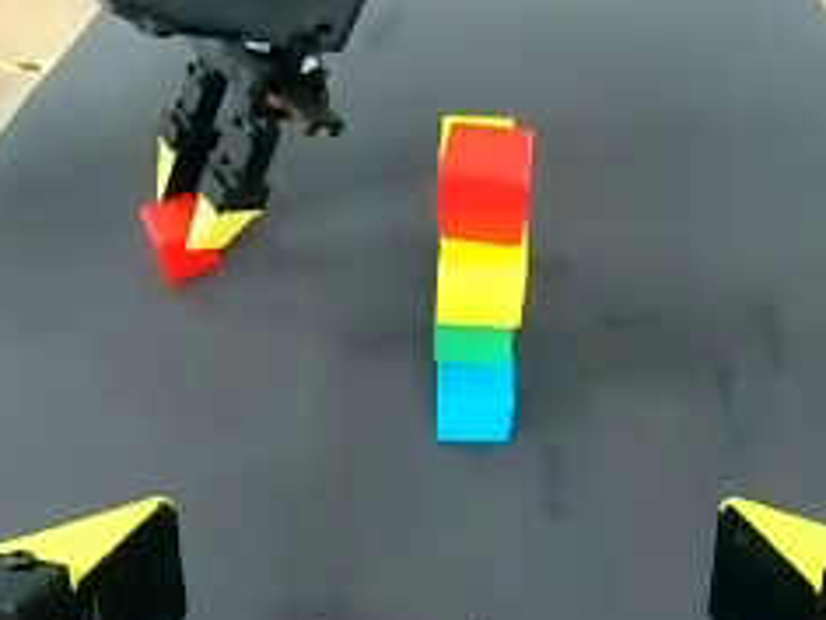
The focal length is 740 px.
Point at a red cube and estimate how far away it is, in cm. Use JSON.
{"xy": [488, 155], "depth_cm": 24.7}
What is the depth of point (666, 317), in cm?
35.4
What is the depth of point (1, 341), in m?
0.329
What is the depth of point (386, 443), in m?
0.301
